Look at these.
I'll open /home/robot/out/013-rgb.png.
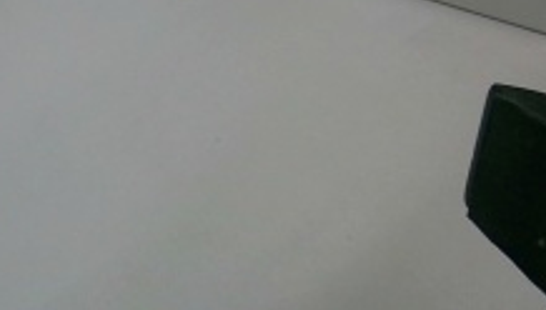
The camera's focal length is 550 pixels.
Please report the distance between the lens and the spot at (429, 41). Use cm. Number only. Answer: 29
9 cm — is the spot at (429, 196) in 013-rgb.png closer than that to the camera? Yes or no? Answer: No
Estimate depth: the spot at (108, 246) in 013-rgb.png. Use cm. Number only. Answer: 20
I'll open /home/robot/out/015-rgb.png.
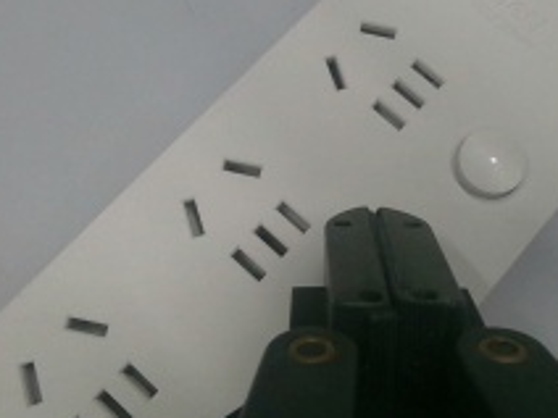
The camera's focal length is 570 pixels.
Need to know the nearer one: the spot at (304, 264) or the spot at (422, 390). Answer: spot at (422, 390)
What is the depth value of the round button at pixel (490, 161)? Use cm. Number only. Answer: 11
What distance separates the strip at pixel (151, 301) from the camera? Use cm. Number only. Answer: 11
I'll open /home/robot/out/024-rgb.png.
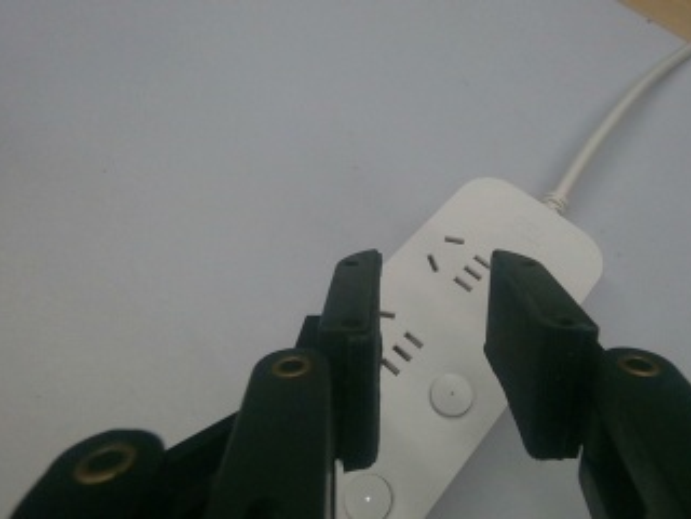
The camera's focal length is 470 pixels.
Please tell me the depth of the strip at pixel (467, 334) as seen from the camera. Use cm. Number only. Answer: 16
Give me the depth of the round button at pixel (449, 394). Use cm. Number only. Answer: 15
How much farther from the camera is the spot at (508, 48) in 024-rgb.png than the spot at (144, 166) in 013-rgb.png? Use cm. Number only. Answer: 5
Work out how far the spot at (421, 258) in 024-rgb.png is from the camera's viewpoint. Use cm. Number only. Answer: 18
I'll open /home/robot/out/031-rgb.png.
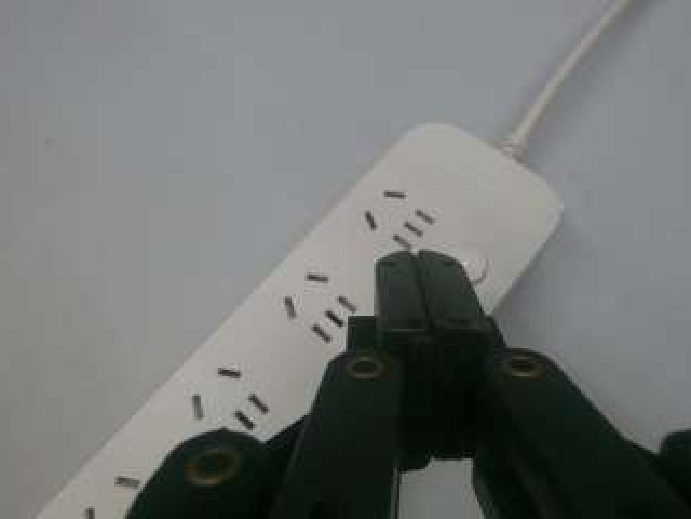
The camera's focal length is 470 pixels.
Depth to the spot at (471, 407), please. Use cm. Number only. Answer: 8
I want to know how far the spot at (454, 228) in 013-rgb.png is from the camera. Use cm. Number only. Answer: 21
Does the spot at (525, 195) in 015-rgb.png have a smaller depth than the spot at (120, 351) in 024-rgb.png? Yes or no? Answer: Yes
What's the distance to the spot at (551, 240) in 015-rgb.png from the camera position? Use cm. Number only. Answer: 14
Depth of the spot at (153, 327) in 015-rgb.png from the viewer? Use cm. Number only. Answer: 11
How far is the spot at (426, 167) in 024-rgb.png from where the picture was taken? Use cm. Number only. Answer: 24
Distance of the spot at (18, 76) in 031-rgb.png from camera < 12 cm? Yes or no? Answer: No
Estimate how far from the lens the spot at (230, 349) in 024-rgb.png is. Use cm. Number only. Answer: 20
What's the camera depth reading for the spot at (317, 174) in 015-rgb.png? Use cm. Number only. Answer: 12
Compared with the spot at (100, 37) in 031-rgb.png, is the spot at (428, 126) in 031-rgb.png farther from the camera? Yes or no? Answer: No
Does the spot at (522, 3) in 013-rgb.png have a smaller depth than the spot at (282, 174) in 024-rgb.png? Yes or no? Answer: No
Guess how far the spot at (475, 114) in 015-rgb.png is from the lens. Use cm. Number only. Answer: 12
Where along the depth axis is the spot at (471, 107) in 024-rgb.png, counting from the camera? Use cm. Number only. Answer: 26
